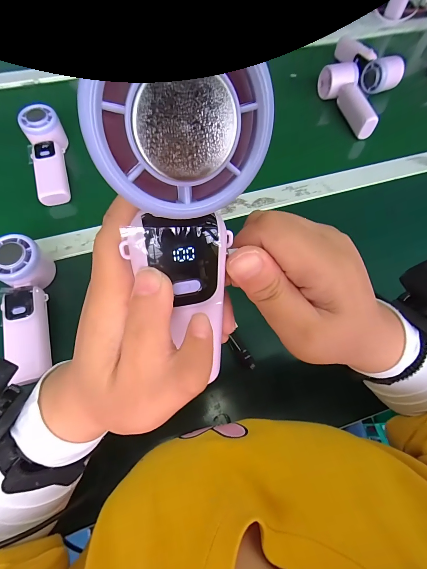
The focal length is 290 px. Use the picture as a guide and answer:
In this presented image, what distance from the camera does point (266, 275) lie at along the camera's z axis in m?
0.13

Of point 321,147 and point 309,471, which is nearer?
point 309,471

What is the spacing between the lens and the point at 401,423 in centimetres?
26.2

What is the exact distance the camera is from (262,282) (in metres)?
0.13

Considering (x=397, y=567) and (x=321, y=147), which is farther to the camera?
(x=321, y=147)

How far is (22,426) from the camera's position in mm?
168

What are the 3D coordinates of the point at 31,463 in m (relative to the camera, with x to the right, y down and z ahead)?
(-0.102, 0.101, 0.162)

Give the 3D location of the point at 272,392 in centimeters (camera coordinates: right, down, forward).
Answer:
(8.7, 16.0, 42.8)

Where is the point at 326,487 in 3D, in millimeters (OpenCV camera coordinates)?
(75, 135, 192)

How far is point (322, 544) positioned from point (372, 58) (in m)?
0.79

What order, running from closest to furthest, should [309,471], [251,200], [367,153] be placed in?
[309,471], [251,200], [367,153]

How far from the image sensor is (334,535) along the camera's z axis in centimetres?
16.5

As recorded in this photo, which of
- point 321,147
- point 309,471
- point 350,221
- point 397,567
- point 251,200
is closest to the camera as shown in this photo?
point 397,567

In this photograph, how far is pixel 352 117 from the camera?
20.67 inches

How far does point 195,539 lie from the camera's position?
6.50 inches

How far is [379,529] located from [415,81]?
37.42 inches

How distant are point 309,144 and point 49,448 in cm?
74.8

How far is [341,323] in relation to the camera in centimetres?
13.5

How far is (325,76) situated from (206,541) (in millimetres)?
710

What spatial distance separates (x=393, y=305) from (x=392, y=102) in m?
0.87

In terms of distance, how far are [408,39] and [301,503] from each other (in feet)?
4.02

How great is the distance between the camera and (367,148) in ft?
2.79

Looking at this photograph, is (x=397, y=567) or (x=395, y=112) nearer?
(x=397, y=567)
